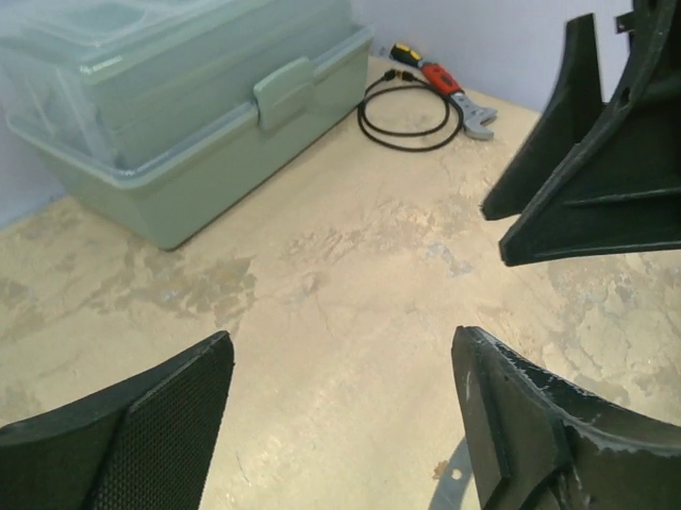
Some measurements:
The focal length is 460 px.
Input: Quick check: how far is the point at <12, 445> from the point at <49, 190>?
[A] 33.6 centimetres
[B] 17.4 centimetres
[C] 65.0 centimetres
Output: [C] 65.0 centimetres
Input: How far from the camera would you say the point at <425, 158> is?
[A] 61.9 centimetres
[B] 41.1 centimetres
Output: [A] 61.9 centimetres
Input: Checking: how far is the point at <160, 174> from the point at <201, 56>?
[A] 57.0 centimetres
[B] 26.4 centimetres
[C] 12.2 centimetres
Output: [C] 12.2 centimetres
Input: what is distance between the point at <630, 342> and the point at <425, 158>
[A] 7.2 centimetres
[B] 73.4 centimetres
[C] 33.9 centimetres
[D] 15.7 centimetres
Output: [C] 33.9 centimetres
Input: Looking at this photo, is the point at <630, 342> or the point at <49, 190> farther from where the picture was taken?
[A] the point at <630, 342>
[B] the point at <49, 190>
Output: [B] the point at <49, 190>
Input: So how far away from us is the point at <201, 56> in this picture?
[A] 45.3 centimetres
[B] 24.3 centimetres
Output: [A] 45.3 centimetres
